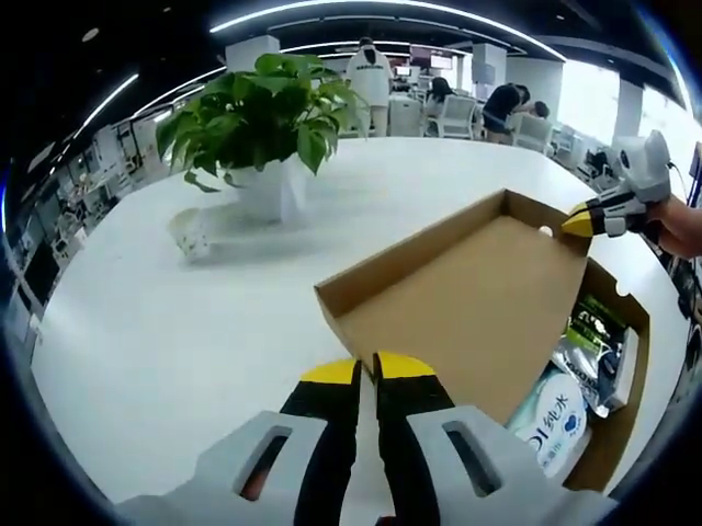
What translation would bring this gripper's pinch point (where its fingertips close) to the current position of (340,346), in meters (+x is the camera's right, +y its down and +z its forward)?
(-0.020, 0.050, 0.115)

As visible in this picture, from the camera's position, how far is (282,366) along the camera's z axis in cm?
22.1

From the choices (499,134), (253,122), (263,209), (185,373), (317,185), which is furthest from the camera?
(499,134)

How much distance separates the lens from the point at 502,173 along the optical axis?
1.948 feet

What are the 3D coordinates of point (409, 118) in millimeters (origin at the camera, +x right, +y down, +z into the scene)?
(628, -1743, 2600)

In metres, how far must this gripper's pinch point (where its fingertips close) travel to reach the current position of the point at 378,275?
0.079

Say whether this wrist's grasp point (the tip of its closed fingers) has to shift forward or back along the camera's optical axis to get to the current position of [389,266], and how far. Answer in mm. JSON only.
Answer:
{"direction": "forward", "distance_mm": 73}

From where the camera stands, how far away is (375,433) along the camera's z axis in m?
0.167

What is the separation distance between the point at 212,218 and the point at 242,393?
16.44 inches

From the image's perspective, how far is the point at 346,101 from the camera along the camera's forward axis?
37.3 centimetres

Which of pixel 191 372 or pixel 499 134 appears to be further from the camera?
pixel 499 134

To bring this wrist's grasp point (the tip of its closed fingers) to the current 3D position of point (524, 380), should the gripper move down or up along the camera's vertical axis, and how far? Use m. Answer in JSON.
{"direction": "down", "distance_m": 0.040}

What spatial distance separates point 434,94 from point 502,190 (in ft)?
9.029

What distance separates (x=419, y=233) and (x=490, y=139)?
3280 mm

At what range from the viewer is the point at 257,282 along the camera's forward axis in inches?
12.33

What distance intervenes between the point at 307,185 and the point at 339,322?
43.4cm

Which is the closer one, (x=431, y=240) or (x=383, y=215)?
(x=431, y=240)

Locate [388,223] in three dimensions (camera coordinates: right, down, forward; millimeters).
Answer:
(49, -55, 405)

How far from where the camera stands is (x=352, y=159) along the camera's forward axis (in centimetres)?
66.4

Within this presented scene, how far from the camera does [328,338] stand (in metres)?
0.248

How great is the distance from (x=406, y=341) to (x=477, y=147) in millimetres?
919

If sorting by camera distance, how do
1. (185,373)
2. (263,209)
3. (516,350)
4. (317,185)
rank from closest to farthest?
(516,350), (185,373), (263,209), (317,185)

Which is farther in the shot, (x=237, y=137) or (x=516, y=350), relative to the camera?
(x=237, y=137)

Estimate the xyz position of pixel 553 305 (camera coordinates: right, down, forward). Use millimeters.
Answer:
(184, 49, 162)

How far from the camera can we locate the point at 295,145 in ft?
1.065

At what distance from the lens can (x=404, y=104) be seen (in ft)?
8.133

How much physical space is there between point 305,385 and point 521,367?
152 mm
